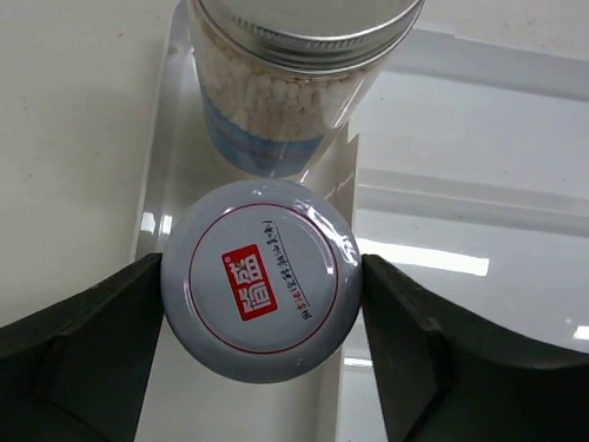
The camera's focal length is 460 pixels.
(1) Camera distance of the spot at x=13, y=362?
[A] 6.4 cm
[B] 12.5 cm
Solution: [A] 6.4 cm
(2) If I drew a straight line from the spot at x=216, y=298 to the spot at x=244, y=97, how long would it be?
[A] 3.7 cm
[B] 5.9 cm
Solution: [B] 5.9 cm
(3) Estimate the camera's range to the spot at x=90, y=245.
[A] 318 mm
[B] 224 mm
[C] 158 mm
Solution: [B] 224 mm
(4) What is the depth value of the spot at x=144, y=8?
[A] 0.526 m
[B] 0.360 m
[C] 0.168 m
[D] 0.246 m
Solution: [D] 0.246 m
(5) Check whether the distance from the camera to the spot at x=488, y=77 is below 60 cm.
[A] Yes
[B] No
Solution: [A] Yes
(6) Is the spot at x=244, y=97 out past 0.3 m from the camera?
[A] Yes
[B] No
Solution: [B] No
